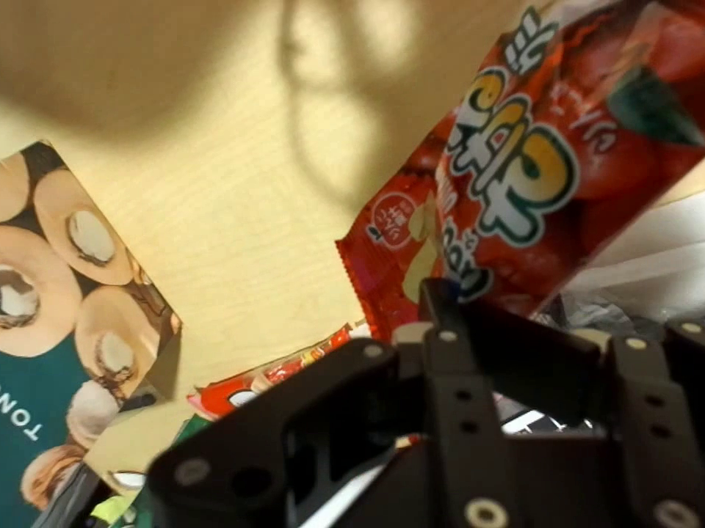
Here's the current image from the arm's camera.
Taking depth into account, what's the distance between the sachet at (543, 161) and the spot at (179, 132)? 367 millimeters
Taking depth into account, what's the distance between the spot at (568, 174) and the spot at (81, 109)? 433 millimeters
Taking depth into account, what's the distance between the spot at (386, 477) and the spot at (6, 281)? 407 millimeters
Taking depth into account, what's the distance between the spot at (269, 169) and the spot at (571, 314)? 271 millimeters
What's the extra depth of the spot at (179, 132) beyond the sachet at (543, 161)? 306 millimeters
